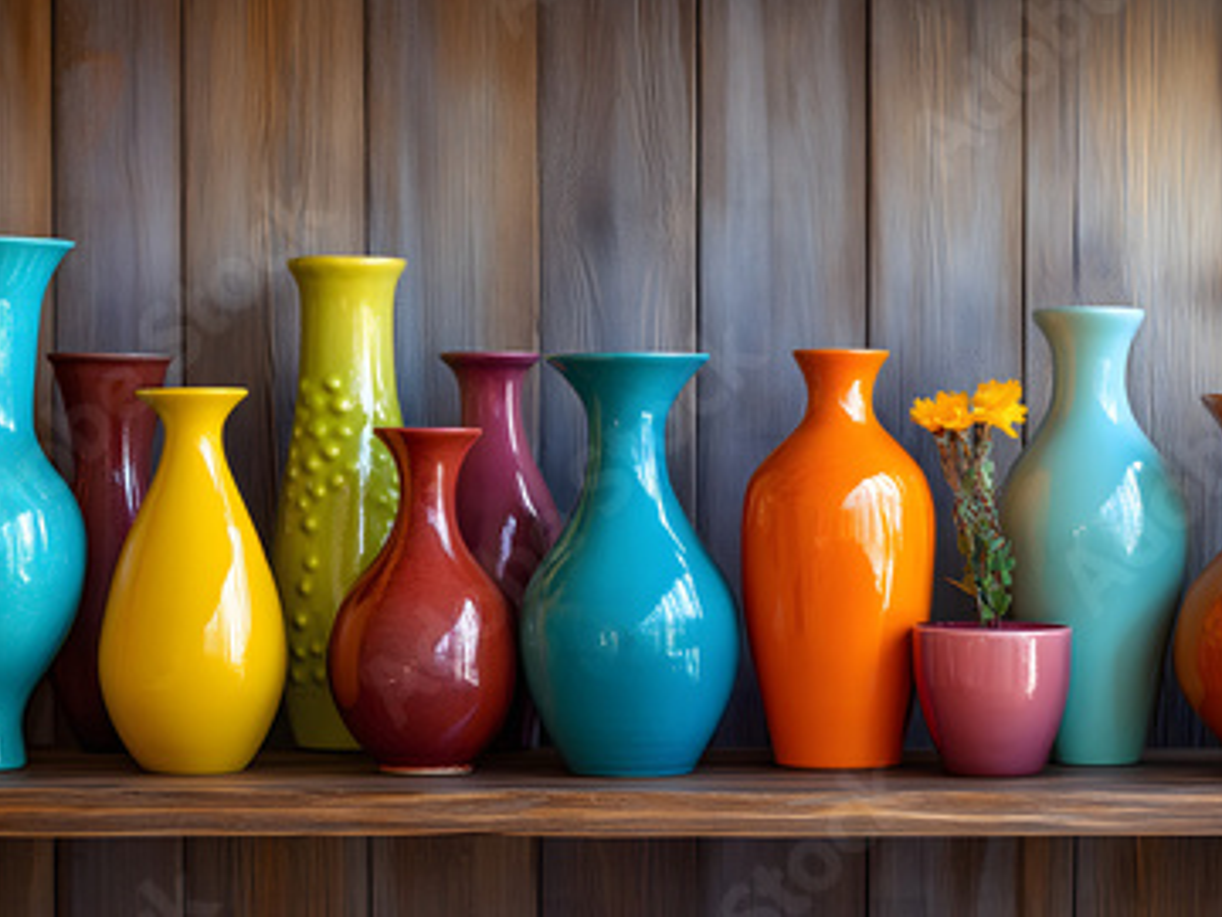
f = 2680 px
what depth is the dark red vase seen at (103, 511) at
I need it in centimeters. About 169.3 cm.
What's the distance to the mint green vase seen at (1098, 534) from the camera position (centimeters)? The mint green vase seen at (1098, 534) sits about 165.0 cm away.
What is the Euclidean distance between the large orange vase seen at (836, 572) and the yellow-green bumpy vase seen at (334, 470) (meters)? Around 0.323 m, point to point.
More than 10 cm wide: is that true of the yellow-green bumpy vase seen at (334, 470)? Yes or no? no
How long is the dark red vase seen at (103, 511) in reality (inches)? About 9.8 in, I think.
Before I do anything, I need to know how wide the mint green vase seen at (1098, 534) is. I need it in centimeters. 10.7 cm, roughly.
